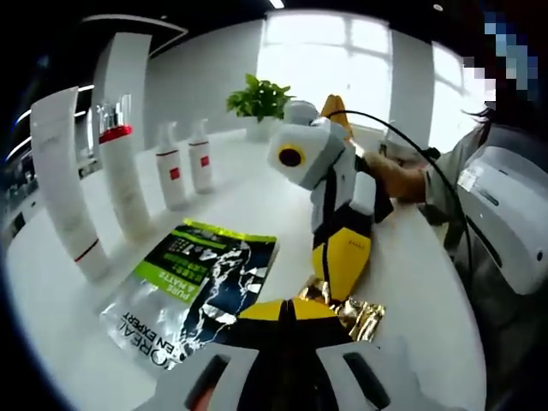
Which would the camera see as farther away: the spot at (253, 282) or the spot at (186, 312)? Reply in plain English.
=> When the spot at (253, 282) and the spot at (186, 312) are compared by camera distance, the farther is the spot at (253, 282).
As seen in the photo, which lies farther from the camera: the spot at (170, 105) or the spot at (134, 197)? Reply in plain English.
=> Between the spot at (170, 105) and the spot at (134, 197), the more distant from the lens is the spot at (170, 105).
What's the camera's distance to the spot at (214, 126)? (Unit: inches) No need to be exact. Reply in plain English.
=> The distance from the camera to the spot at (214, 126) is 92 inches.
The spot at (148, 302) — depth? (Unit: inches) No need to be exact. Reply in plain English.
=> The camera sees the spot at (148, 302) at a depth of 4 inches.
